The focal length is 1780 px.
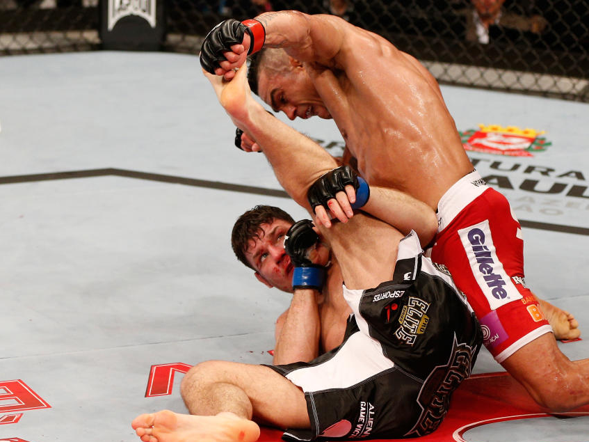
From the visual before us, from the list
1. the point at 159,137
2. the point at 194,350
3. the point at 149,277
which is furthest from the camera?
the point at 159,137

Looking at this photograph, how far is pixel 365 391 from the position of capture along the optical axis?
4.31 m

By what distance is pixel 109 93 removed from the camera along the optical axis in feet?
36.9

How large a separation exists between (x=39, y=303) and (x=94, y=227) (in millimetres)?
1310

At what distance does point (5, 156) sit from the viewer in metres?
8.99

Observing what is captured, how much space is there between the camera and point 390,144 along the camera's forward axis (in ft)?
16.2

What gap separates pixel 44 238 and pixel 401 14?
18.9ft

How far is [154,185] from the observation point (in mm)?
8254

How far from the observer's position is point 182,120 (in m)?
10.3

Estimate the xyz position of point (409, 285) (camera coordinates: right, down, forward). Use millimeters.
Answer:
(280, 158, 4346)

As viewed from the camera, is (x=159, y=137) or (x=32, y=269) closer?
(x=32, y=269)

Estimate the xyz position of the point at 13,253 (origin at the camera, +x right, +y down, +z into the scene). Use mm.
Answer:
(-1065, 121, 6772)

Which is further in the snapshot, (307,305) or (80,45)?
(80,45)

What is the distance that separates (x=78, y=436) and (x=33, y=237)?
8.92 ft

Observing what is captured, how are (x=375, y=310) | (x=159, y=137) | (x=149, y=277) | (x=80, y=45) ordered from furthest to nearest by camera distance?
1. (x=80, y=45)
2. (x=159, y=137)
3. (x=149, y=277)
4. (x=375, y=310)

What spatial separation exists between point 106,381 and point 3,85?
6730mm

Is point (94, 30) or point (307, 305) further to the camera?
point (94, 30)

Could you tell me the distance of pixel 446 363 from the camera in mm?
4381

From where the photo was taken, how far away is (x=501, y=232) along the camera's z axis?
4.91m

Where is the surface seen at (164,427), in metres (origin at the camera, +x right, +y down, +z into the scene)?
(-0.28, 0.44, 3.79)

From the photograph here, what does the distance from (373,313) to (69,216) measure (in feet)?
11.2

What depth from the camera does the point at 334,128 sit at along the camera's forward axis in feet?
32.9

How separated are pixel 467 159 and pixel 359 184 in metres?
0.94
